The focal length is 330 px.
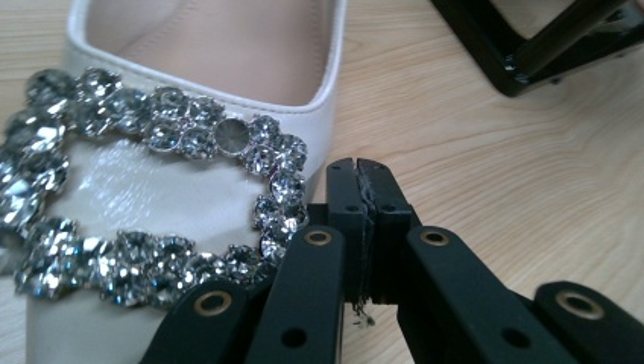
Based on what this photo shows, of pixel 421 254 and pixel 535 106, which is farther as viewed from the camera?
pixel 535 106

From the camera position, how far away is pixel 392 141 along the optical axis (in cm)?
14.8

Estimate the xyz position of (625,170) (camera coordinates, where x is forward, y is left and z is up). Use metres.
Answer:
(0.216, -0.200, 0.008)

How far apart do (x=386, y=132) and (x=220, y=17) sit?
83 mm

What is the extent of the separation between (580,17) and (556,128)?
0.07m

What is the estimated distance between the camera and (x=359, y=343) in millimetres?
100

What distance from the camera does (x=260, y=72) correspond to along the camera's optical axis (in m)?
0.12

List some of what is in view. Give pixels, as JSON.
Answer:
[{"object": "shoe", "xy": [152, 188]}]

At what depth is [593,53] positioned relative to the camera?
0.25m

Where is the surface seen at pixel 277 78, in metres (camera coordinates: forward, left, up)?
(0.125, 0.017, 0.040)

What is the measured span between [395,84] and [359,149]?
0.05m

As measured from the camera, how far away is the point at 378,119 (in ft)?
0.49

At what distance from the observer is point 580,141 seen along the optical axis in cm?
21.0

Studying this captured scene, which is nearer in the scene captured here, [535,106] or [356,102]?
[356,102]

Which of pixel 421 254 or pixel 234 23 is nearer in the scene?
pixel 421 254

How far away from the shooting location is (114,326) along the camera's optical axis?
70 mm

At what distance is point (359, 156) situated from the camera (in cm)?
13.8

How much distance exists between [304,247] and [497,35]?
7.84 inches
